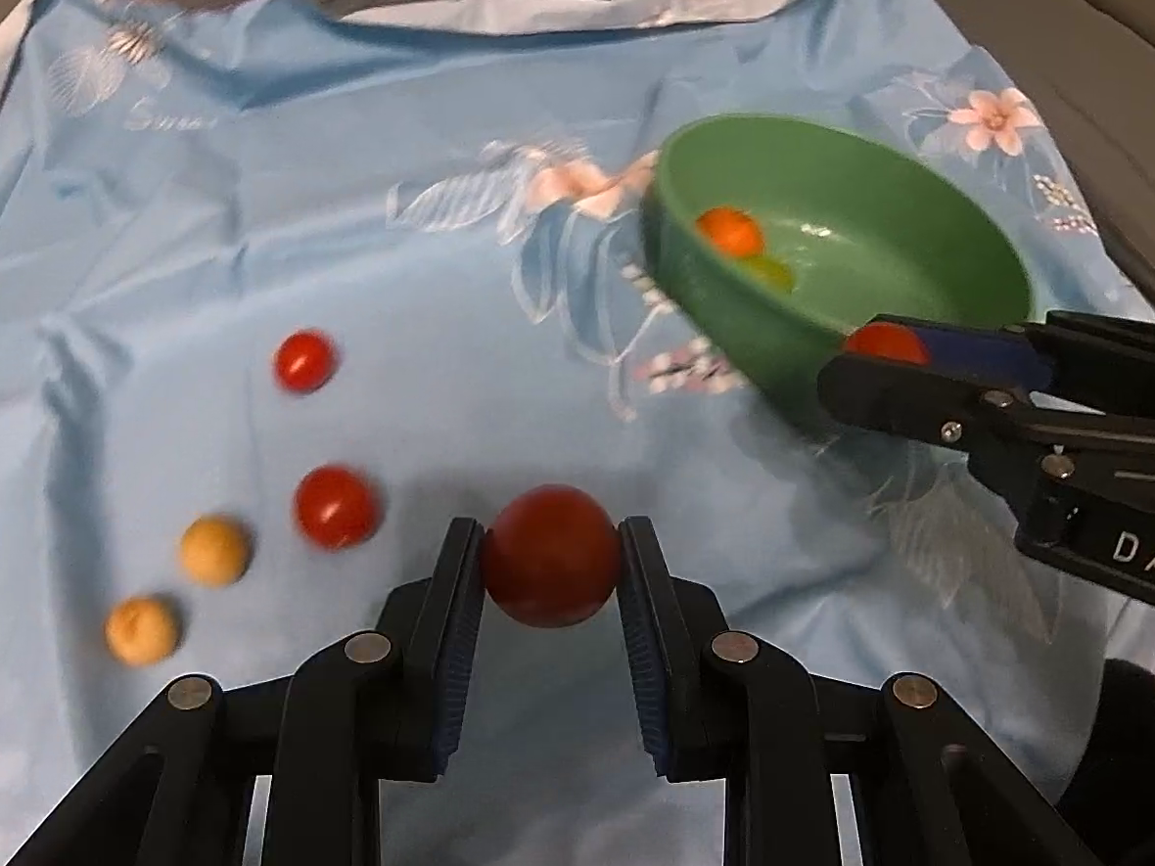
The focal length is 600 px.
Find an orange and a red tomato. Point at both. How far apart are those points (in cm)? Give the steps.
Orange: at (729, 230), depth ~ 30.7 cm
Red tomato: at (549, 556), depth ~ 10.7 cm
Difference across the image ~ 14.7 cm
Depth difference = 30.7 - 10.7 = 20.0 cm
Distance = sqrt(difference across the image**2 + depth difference**2) = sqrt(14.7**2 + 20.0**2) = 24.8 cm
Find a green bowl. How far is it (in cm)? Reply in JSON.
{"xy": [890, 255], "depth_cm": 33.5}
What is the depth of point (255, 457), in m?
0.23
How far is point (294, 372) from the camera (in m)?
0.24
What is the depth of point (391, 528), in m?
0.21
